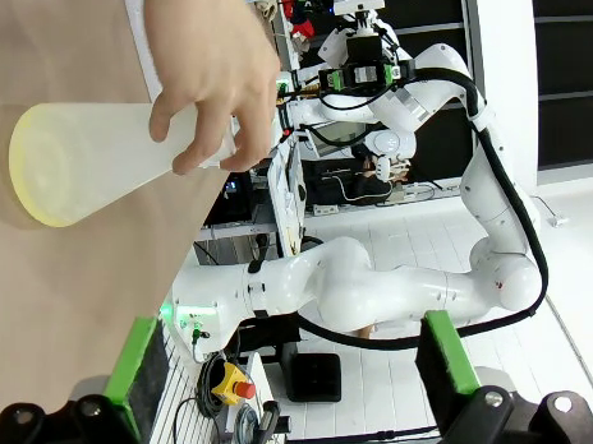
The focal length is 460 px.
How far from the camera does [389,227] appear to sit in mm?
4769

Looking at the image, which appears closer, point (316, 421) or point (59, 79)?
point (59, 79)

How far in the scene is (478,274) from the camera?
858 millimetres

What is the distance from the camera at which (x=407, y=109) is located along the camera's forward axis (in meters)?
0.76

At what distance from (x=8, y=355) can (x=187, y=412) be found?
2.178ft

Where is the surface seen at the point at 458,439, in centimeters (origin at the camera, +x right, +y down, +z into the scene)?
(3.4, 4.7, 8.7)

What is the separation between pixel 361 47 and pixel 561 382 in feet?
9.61

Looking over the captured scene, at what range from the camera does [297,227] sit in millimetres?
2512

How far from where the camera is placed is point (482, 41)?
3975 millimetres

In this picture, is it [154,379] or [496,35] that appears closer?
[154,379]

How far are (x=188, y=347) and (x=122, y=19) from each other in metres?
0.62

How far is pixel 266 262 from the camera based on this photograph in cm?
90.5

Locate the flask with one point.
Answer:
(106, 174)

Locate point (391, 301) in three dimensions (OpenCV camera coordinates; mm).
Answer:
(172, 146, 822)

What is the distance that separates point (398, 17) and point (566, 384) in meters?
3.49

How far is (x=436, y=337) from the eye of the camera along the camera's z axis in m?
0.13

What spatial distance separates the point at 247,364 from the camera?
1228mm

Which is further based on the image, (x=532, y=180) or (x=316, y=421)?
(x=532, y=180)
